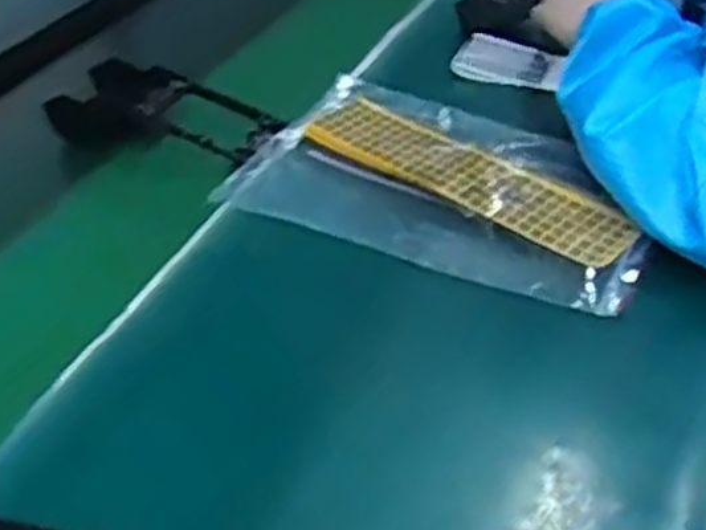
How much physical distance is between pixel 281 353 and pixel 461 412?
115 millimetres

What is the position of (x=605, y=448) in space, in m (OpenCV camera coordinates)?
(0.143, 0.103, 0.555)

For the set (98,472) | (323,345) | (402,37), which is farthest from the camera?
(402,37)

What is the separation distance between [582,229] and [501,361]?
0.113 meters

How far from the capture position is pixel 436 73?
0.861m

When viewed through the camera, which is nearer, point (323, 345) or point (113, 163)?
point (323, 345)

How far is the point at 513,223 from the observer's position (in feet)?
2.141

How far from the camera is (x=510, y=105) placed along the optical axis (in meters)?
0.844

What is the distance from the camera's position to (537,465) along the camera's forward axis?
56.5 cm

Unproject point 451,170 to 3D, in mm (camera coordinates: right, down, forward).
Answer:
(69, -66, 700)

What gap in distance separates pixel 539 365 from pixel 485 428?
5.0 cm

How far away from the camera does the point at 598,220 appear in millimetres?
646

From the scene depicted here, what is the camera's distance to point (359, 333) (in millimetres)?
616

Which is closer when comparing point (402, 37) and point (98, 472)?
point (98, 472)

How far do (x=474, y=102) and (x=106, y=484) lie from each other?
45.8cm

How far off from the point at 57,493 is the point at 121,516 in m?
0.036

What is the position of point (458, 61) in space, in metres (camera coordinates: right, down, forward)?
(0.092, -0.177, 0.873)

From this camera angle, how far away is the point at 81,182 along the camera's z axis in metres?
0.796

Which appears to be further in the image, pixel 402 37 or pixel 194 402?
pixel 402 37

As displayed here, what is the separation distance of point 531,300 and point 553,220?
7.4cm

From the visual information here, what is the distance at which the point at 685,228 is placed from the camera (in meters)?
0.597

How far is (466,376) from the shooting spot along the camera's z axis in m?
0.594

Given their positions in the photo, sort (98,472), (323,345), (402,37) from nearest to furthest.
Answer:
1. (98,472)
2. (323,345)
3. (402,37)
